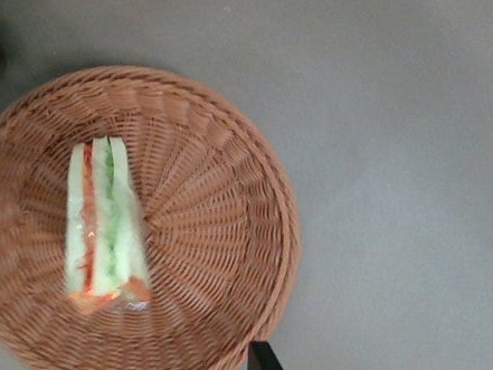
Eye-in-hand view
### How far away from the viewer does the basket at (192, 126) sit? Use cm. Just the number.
38

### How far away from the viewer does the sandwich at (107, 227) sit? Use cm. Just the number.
34

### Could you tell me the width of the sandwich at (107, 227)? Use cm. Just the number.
6

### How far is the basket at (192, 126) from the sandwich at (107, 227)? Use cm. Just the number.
11

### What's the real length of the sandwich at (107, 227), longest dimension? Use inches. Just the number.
5

